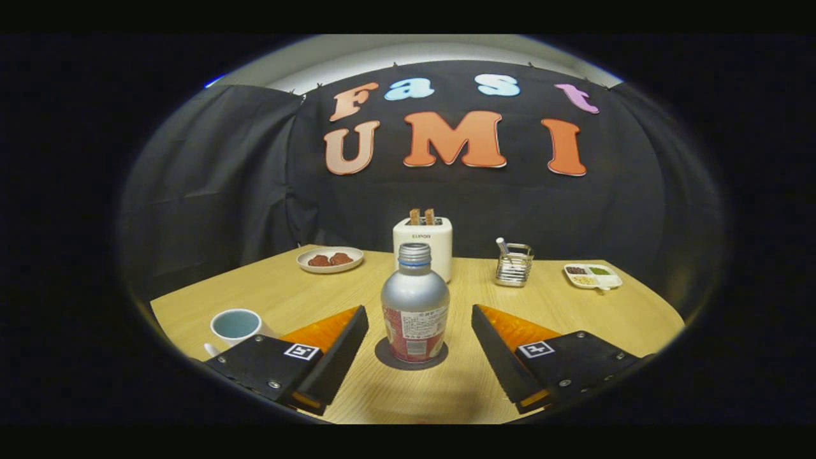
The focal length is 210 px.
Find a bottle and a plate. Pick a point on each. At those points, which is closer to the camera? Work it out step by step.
Bottle: at (415, 295), depth ≈ 19.1 cm
Plate: at (327, 250), depth ≈ 68.6 cm
Depths: 19.1 < 68.6
Answer: bottle
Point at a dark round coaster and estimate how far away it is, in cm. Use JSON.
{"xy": [384, 354], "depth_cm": 25.0}
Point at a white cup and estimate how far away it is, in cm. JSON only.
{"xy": [247, 324], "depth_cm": 19.5}
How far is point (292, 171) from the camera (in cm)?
90.0
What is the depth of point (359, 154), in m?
0.800
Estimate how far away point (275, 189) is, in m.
0.838
